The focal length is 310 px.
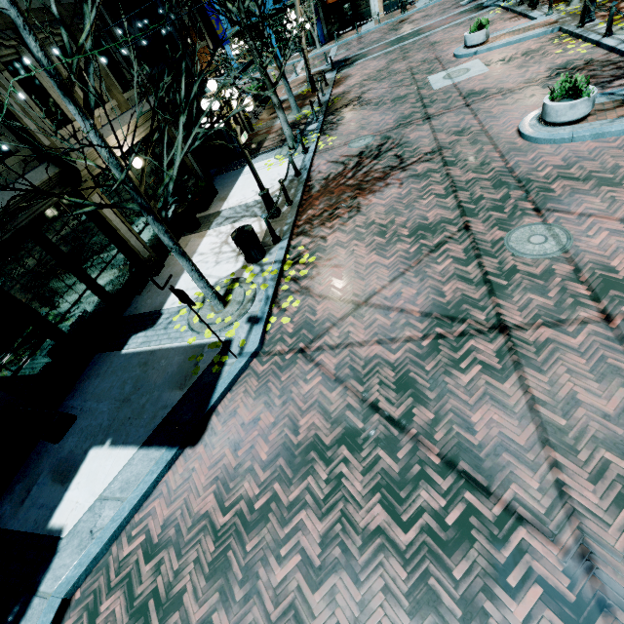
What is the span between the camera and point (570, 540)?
3137 millimetres

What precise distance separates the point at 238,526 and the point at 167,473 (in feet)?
5.61

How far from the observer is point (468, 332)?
5043 millimetres

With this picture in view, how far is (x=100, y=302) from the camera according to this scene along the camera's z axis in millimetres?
8492

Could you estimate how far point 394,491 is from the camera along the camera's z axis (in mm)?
3936

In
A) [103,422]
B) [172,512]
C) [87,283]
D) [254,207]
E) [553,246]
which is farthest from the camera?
[254,207]

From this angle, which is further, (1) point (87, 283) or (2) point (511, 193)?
(1) point (87, 283)

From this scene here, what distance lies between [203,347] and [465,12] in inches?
1076

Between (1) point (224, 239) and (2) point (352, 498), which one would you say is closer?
(2) point (352, 498)

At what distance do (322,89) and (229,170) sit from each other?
7963mm

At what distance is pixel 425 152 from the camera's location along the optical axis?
9.55 meters

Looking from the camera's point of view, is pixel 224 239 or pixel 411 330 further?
pixel 224 239

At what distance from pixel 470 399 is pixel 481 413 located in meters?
0.23

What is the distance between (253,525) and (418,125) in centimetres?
1258

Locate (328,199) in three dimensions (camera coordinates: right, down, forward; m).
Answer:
(0.50, -3.50, 9.70)

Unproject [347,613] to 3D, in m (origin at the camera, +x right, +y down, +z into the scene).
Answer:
(0.38, 3.23, 3.34)

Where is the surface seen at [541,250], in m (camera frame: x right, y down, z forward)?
(4.14, -1.12, 5.62)

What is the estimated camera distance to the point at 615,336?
425cm

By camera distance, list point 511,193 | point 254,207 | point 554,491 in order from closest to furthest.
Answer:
1. point 554,491
2. point 511,193
3. point 254,207

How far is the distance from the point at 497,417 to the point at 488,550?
1.49 metres

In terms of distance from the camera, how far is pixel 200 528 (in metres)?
4.44

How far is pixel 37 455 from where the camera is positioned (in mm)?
6340

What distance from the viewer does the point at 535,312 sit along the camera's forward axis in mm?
4883
